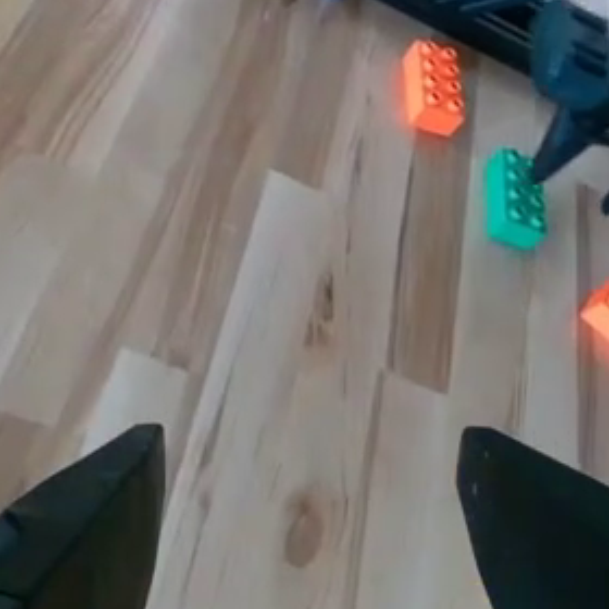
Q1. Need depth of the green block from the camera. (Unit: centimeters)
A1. Approx. 44.8 centimeters.

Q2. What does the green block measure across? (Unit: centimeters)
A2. Approx. 3.9 centimeters.

